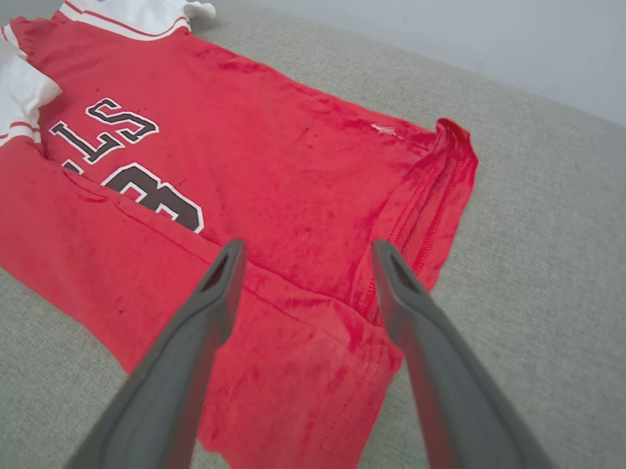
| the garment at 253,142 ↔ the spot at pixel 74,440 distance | 20.9 cm |
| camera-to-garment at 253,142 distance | 23.7 cm |
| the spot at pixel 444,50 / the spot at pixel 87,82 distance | 46.5 cm |
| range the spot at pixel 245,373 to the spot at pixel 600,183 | 29.0 cm |
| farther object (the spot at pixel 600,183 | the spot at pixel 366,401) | the spot at pixel 600,183 |
